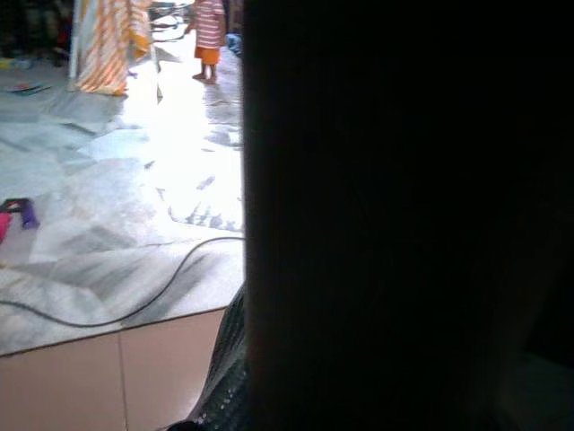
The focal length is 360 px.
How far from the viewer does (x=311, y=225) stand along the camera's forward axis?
2.39 inches

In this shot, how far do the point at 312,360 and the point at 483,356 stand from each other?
0.029 m

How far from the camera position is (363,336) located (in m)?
0.064

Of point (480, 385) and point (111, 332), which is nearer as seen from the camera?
point (480, 385)

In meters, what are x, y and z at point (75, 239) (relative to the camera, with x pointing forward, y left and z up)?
(1.214, 0.697, -0.093)

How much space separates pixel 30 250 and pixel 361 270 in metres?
1.362

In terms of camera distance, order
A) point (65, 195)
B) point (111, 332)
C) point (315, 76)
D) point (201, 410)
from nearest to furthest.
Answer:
point (315, 76), point (201, 410), point (111, 332), point (65, 195)

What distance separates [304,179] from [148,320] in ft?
3.519

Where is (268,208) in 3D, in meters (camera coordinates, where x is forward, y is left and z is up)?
(0.061, 0.003, 0.000)

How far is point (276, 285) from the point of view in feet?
0.215

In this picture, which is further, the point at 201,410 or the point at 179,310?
the point at 179,310

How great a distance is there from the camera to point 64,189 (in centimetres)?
142.3

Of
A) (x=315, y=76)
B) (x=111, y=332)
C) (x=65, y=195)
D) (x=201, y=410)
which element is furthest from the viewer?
(x=65, y=195)

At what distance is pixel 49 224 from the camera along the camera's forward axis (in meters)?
1.250

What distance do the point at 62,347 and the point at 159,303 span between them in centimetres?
25.2

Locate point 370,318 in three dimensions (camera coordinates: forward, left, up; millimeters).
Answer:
(63, -15, -19)

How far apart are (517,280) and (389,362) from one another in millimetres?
25

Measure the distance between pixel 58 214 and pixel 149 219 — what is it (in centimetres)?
31.0

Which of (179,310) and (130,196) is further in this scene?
(130,196)

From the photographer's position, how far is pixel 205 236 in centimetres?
132.4

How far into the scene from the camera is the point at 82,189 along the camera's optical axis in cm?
144.2

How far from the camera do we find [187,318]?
40.83 inches

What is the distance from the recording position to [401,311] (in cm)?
6.2
